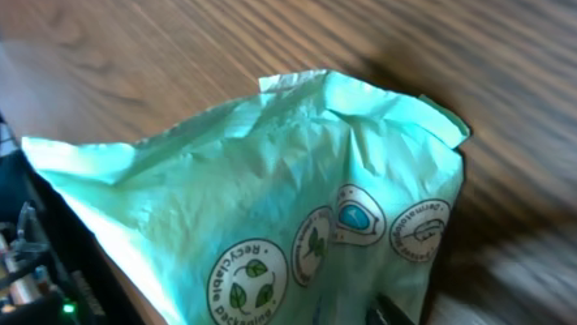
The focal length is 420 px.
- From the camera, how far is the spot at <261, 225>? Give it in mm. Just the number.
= 71
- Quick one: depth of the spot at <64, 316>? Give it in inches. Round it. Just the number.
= 12
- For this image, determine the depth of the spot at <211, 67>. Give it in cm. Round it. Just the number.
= 14
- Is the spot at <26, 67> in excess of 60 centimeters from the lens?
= no
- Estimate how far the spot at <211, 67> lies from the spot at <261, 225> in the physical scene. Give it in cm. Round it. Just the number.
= 8
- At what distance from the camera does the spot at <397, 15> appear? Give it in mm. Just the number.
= 83
